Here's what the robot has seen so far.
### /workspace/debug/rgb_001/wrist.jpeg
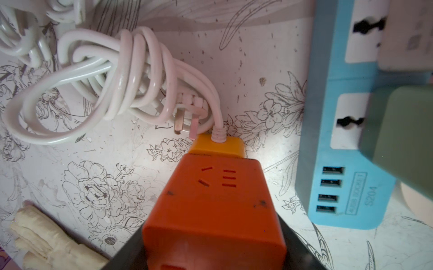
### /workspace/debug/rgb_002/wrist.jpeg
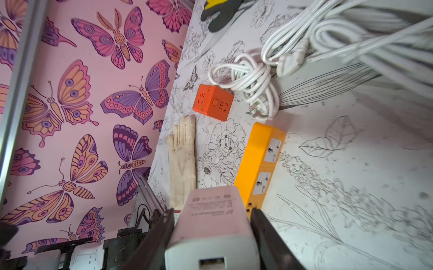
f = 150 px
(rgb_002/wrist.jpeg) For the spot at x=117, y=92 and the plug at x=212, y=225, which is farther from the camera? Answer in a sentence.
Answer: It's the spot at x=117, y=92.
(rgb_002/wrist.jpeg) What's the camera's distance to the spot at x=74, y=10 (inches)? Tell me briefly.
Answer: Approximately 17.8 inches.
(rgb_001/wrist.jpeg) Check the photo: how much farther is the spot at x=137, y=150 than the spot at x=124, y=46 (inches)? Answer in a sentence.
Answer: I'd say 3.1 inches.
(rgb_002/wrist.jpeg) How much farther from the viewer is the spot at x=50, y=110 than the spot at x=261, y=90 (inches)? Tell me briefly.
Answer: Around 8.5 inches, I think.
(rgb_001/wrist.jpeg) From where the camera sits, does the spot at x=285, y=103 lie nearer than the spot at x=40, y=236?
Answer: yes
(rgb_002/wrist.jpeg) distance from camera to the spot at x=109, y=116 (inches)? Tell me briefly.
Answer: Depth: 22.1 inches.
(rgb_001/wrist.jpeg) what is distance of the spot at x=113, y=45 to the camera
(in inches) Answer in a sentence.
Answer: Its depth is about 4.0 inches.
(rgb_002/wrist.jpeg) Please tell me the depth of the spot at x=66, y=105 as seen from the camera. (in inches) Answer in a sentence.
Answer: It's about 19.1 inches away.
